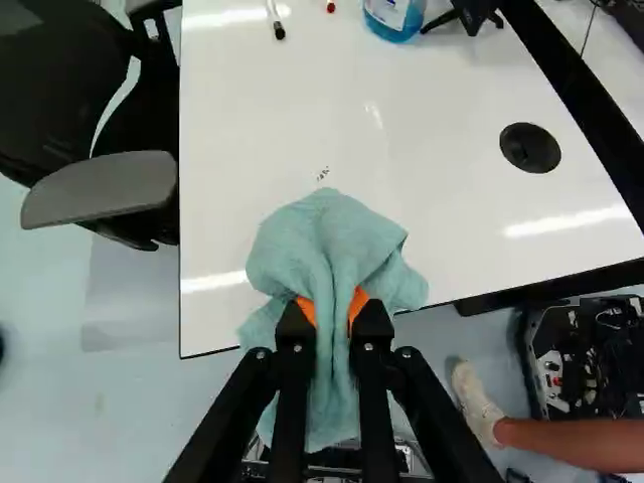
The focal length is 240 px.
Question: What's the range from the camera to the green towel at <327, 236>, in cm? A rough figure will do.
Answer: It's roughly 17 centimeters from the lens.

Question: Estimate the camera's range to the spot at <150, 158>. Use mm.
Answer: Estimated at 346 millimeters.

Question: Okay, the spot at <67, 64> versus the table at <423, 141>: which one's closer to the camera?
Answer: The table at <423, 141> is closer.

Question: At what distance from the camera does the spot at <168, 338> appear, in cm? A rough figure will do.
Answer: The camera is 101 centimeters from the spot at <168, 338>.

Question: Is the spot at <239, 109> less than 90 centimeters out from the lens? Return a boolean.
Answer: true

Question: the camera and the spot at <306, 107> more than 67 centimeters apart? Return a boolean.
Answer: false

